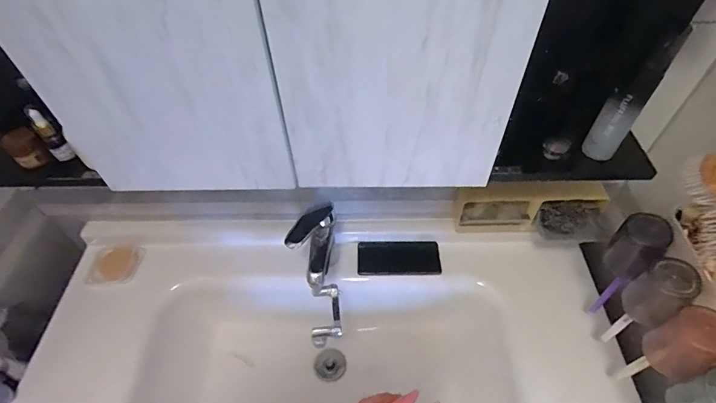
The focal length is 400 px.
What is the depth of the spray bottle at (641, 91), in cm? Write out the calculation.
Edge pixels: (672, 29), (590, 159)
Actual size across the view ≈ 19.3 cm
Apparent size = √((672 - 590)² + (159 - 29)²) = 154 px
Distance from the camera = focal length × actual size / apparent size = 400 × 19.3 / 154 = 50.1 cm
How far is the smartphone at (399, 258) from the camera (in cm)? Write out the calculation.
Edge pixels: (357, 258), (440, 258)
Actual size across the view ≈ 16.4 cm
Apparent size = 440 - 357 = 83 px
Distance from the camera = focal length × actual size / apparent size = 400 × 16.4 / 83 = 79.0 cm
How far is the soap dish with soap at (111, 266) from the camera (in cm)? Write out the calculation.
Edge pixels: (86, 282), (143, 252)
Actual size across the view ≈ 13.0 cm
Apparent size = √((143 - 86)² + (282 - 252)²) = 64 px
Distance from the camera = focal length × actual size / apparent size = 400 × 13.0 / 64 = 81.2 cm
